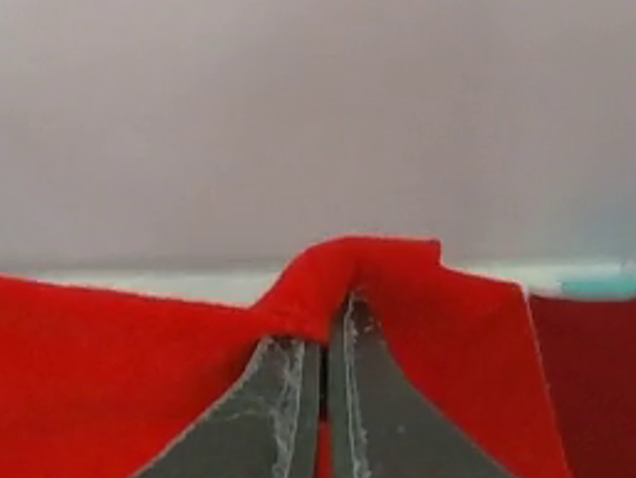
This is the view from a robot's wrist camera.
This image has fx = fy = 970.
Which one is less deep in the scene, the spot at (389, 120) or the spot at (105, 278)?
The spot at (389, 120)

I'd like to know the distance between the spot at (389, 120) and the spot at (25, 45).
8.1 inches

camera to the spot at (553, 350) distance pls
21.6 inches

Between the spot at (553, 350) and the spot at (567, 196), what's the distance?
3.9 inches

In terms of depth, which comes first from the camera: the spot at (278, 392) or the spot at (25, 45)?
The spot at (278, 392)

